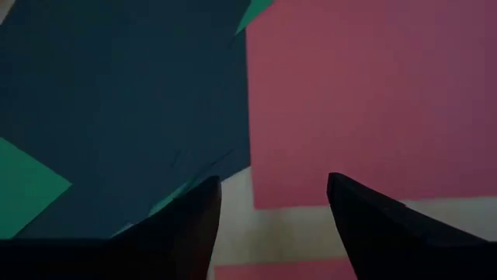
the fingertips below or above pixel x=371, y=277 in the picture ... Above.
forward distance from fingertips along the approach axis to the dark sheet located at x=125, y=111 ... 9 cm.
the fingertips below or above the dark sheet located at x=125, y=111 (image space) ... Below.
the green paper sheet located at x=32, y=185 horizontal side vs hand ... Left.
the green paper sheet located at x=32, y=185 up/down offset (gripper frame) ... 5 cm down.
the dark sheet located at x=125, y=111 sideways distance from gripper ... 11 cm to the left.
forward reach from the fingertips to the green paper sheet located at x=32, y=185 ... 8 cm.
